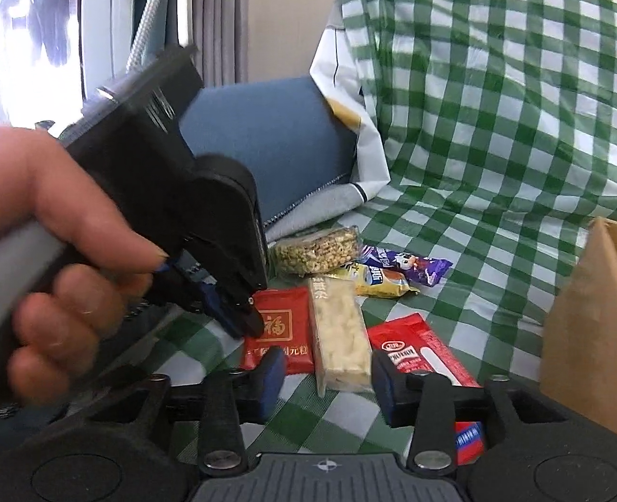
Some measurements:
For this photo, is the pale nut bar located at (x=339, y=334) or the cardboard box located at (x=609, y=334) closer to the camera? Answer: Should be the cardboard box.
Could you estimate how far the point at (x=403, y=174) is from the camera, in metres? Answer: Approximately 0.55 m.
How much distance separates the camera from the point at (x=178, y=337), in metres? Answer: The camera is 0.26 m from the point at (x=178, y=337).
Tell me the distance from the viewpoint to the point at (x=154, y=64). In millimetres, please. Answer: I'd say 146 mm.
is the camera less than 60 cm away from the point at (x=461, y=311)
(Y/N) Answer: Y
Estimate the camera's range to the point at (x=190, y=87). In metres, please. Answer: Its depth is about 0.17 m.
